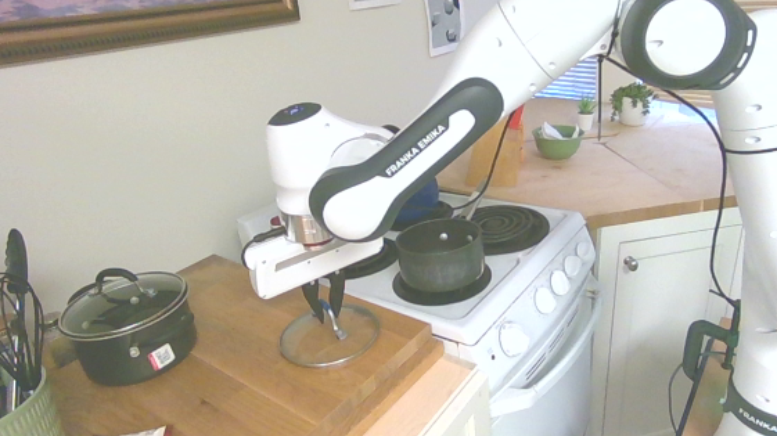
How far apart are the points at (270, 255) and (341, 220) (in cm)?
17.7
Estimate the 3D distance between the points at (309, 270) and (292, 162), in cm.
18.2
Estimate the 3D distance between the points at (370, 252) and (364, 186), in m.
0.256
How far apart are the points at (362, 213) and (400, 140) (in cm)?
9.4
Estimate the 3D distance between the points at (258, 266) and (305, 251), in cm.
6.8
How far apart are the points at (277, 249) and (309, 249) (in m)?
0.049
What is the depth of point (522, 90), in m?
0.606
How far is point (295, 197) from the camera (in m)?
0.715
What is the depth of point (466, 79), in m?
0.584
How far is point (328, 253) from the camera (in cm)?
80.1
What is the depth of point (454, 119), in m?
0.586
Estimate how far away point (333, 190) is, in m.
0.614
